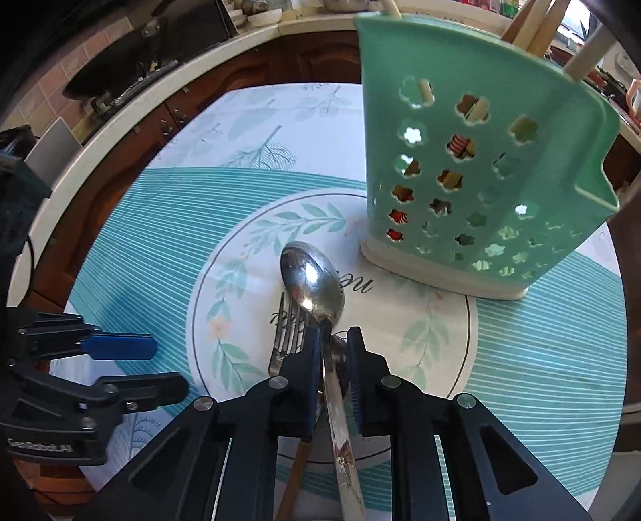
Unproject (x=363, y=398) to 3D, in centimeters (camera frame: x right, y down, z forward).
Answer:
(1.3, 3.8, 7.3)

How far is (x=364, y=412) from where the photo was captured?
6.9 cm

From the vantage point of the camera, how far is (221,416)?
64mm

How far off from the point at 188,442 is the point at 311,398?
1.66 inches

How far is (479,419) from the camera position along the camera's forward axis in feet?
0.174

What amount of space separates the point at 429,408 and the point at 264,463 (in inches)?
2.01

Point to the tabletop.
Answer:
(541, 341)

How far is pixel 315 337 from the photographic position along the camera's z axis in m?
0.110

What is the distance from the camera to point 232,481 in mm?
40

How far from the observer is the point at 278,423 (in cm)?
6.5

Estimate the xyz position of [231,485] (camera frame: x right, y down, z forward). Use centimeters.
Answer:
(-2.1, 4.6, 3.9)

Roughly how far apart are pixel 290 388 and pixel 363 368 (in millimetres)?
28

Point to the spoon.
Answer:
[315,277]

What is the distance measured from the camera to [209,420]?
59 mm

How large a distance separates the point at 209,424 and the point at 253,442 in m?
0.016

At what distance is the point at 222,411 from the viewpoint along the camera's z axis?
2.59 inches

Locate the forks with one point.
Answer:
[287, 337]

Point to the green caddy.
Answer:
(473, 160)
